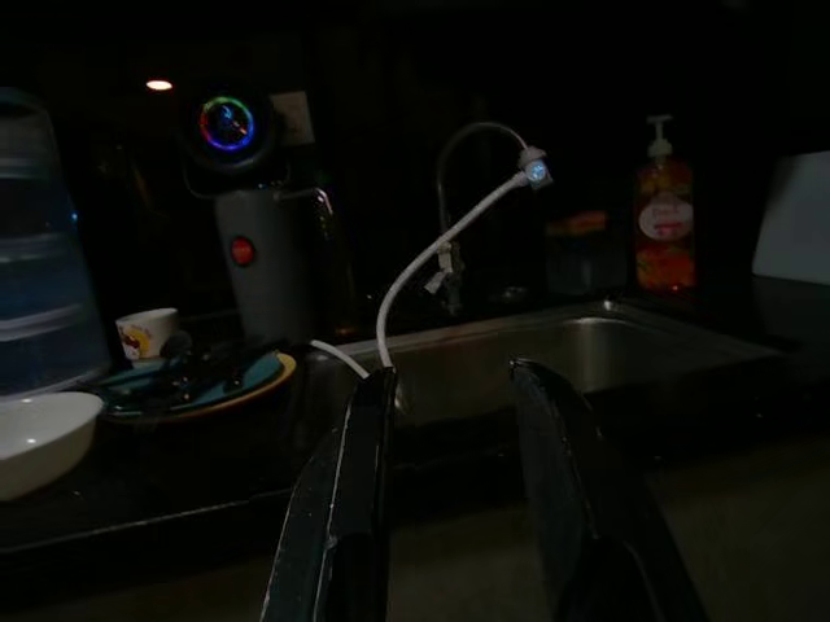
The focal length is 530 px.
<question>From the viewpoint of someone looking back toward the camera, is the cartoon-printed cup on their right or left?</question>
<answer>right</answer>
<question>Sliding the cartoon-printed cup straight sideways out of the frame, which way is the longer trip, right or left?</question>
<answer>right</answer>
